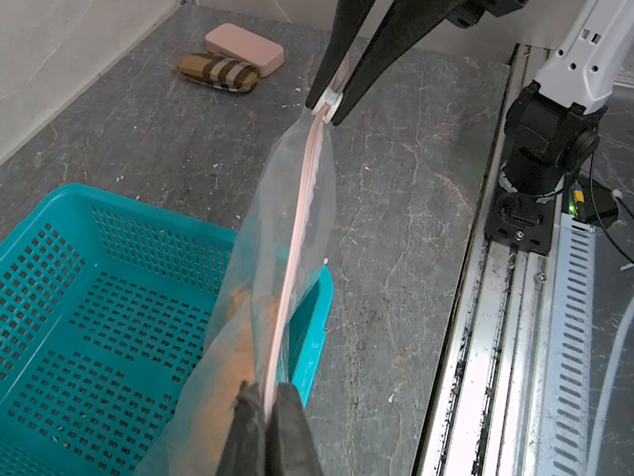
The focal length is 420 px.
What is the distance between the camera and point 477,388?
1.512 feet

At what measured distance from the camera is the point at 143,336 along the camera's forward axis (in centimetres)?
48.5

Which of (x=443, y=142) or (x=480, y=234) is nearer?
(x=480, y=234)

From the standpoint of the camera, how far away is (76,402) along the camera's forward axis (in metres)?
0.443

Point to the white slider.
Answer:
(327, 101)

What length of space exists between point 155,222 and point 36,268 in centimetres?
14.9

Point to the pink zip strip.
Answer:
(295, 258)

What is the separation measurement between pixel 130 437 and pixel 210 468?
1.223ft

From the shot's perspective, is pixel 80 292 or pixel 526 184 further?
pixel 526 184

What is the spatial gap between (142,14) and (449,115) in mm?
666

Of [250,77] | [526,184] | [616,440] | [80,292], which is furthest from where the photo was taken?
[250,77]

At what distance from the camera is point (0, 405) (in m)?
0.439

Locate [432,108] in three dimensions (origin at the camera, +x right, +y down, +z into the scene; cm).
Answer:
(18.1, -19.8, 67.9)

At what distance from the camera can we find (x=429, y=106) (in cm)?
68.1

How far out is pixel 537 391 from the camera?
0.459 m

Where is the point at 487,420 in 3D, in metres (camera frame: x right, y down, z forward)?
(0.157, 0.156, 0.449)

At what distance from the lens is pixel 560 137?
471 millimetres

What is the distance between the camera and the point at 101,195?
1.513 feet

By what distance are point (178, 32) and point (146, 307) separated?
1.948ft
